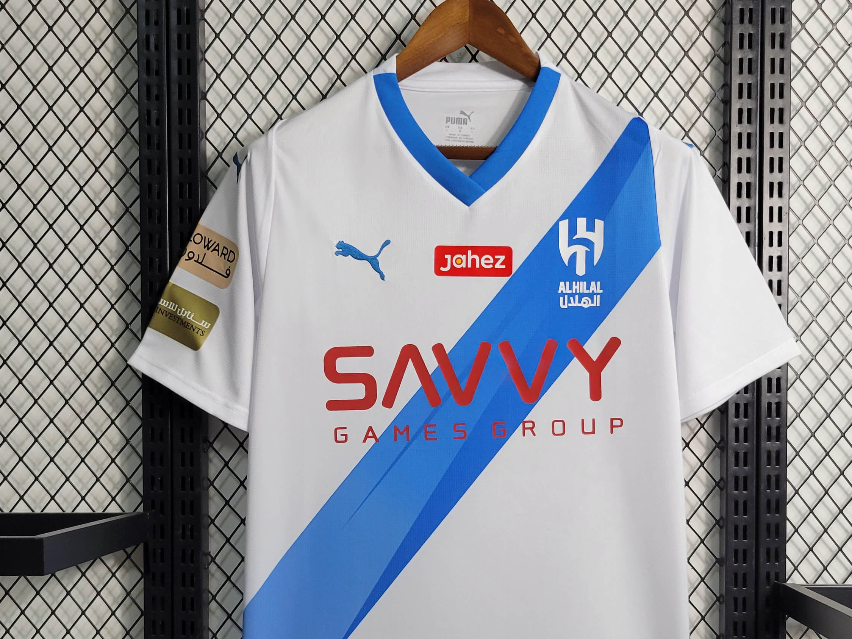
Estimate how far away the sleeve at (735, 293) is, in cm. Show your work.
Endpoints: (660, 131), (691, 417)
True span ≈ 28.9 cm
Span in pixels = √((691 - 660)² + (417 - 131)²) = 288 px
Focal length ≈ 1150 px
Distance = focal length × true span / span in pixels = 1150 × 28.9 / 288 = 115.4 cm
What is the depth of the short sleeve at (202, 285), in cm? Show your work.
Endpoints: (271, 130), (243, 430)
True span ≈ 30.2 cm
Span in pixels = √((271 - 243)² + (430 - 130)²) = 301 px
Distance = focal length × true span / span in pixels = 1150 × 30.2 / 301 = 115.4 cm
